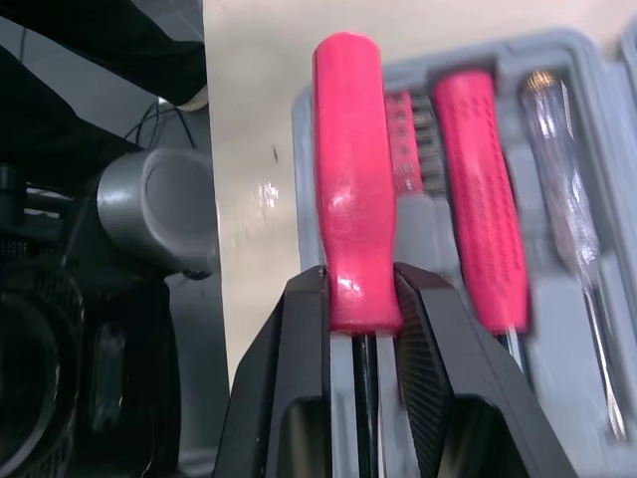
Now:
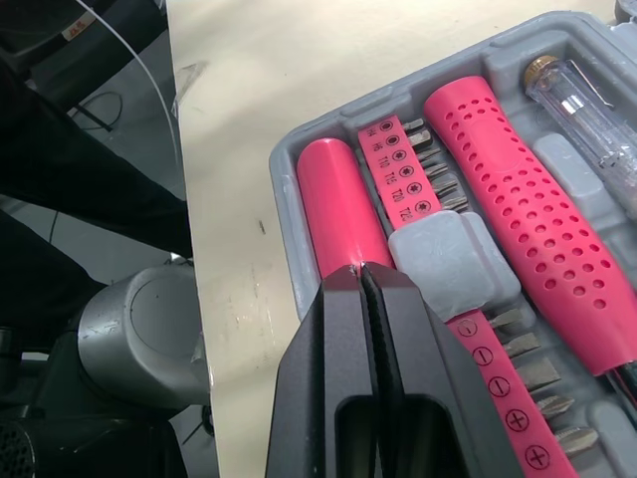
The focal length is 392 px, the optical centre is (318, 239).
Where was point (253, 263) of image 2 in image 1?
[265, 187]
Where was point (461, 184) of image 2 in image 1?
[443, 171]
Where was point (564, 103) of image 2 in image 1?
[542, 125]
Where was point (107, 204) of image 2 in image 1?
[94, 33]
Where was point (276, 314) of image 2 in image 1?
[279, 234]
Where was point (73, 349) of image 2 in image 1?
[93, 211]
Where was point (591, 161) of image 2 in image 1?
[542, 180]
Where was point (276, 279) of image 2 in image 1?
[283, 206]
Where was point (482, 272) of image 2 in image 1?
[435, 249]
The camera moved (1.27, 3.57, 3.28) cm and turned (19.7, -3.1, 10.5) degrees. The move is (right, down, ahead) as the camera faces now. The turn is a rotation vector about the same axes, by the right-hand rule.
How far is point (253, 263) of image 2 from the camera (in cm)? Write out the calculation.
Match in image 1: (265, 187)
Lens distortion: small
With the camera's turn undone = (265, 187) rotated by (-19.7, 3.1, -10.5) degrees = (290, 331)
Disparity in y = 331 - 263 = 68 px
Pixels from centre = 331 - 239 = 92 px
Depth = (focal length * move down - pixels from centre * move ahead) / disparity = (392 * 3.57 - 92 * 3.28) / 68 = (1399.44 - 301.76) / 68 = 1097.68 / 68 = 16.1 cm
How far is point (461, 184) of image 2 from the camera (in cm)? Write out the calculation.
Match in image 1: (443, 171)
Lens distortion: small
With the camera's turn undone = (443, 171) rotated by (-19.7, 3.1, -10.5) degrees = (463, 282)
Disparity in y = 282 - 184 = 98 px
Pixels from centre = 282 - 239 = 43 px
Depth = (focal length * move down - pixels from centre * move ahead) / disparity = (392 * 3.57 - 43 * 3.28) / 98 = (1399.44 - 141.04) / 98 = 1258.4 / 98 = 12.8 cm
